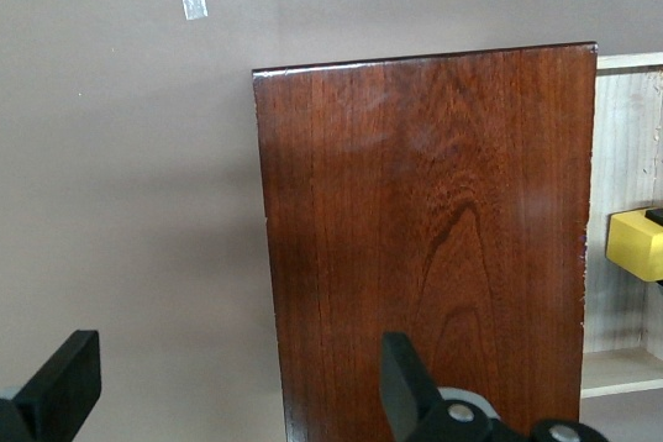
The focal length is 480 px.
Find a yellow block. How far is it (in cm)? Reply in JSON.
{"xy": [637, 243], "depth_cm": 44.7}
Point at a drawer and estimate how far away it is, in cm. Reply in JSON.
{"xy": [624, 108], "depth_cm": 45.9}
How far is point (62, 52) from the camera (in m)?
0.540
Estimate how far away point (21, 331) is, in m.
0.603
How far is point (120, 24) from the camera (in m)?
0.537
